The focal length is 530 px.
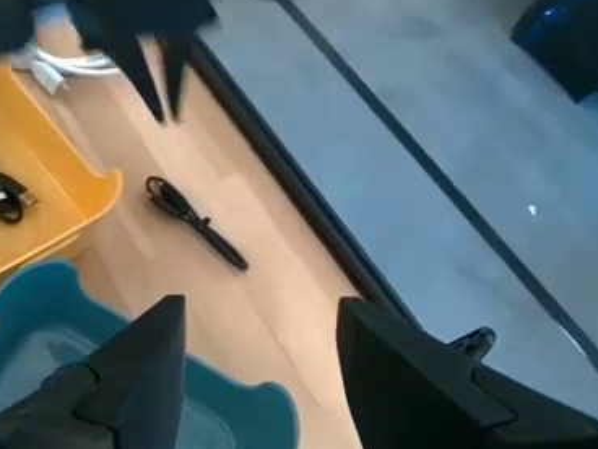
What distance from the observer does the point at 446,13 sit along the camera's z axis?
254.2cm

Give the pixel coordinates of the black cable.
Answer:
(195,220)

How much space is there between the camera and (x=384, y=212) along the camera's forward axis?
1.766 metres

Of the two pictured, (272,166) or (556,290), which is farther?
(556,290)

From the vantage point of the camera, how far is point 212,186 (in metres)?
0.490

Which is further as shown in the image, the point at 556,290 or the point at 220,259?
the point at 556,290

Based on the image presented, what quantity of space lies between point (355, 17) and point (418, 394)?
2.374 m

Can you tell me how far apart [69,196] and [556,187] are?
211.8 centimetres

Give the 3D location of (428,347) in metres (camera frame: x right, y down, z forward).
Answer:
(0.019, 0.019, 0.085)

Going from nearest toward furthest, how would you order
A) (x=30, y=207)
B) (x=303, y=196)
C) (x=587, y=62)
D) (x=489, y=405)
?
(x=489, y=405) < (x=30, y=207) < (x=303, y=196) < (x=587, y=62)

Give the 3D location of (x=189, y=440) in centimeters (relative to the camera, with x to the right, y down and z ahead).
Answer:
(-7.9, 15.4, 36.7)

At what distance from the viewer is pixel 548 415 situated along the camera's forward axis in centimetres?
6.7

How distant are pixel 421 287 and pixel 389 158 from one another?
1.579ft

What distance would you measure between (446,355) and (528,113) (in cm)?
252.3

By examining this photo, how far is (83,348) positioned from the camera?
36.2 cm

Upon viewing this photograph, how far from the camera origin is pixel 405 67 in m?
2.214

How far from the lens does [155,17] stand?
0.229m

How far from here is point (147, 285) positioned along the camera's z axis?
0.416 meters
